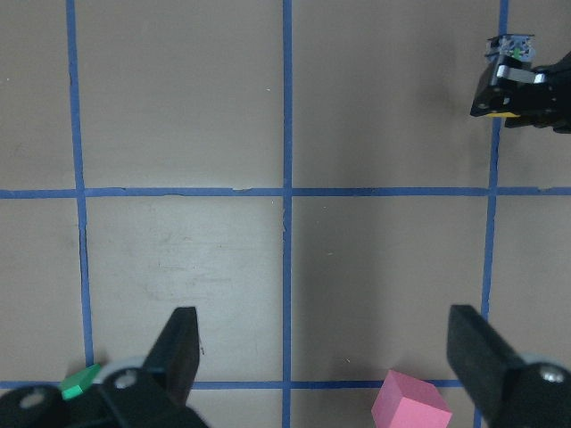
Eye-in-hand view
At what distance from the camera does the surface at (103, 390) appear?
A: 43.9 centimetres B: 4.4 centimetres C: 9.5 centimetres D: 20.5 centimetres
Answer:
C
If you measured straight from the surface at (533, 207) to the surface at (544, 47) with a ruler, what would you get?
A: 87.4 centimetres B: 18.1 centimetres C: 39.8 centimetres D: 8.2 centimetres
Answer:
B
Length of the straight line joining the surface at (78, 56) and the surface at (401, 13)?
A: 80.1 centimetres B: 119.5 centimetres C: 53.7 centimetres D: 36.0 centimetres
Answer:
D
